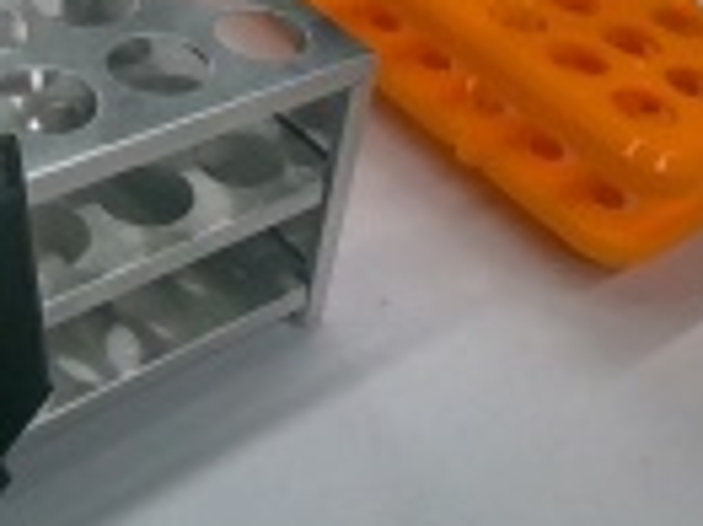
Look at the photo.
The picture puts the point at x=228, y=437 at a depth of 24.9 centimetres.
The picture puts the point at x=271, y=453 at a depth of 24.7 centimetres.
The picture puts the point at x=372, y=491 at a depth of 24.4 centimetres.
